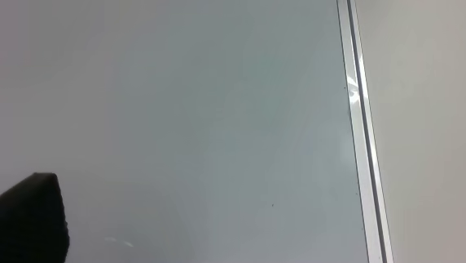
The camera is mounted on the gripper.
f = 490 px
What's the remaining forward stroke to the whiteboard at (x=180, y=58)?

32.3 centimeters

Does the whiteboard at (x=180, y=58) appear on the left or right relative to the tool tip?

left

